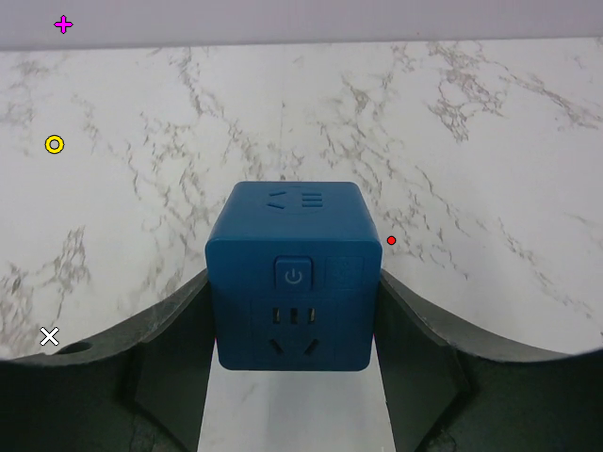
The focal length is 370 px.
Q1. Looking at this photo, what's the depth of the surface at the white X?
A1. about 0.237m

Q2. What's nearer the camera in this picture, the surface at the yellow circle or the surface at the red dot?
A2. the surface at the red dot

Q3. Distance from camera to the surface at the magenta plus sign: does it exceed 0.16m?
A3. yes

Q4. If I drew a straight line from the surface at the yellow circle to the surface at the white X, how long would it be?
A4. about 0.175m

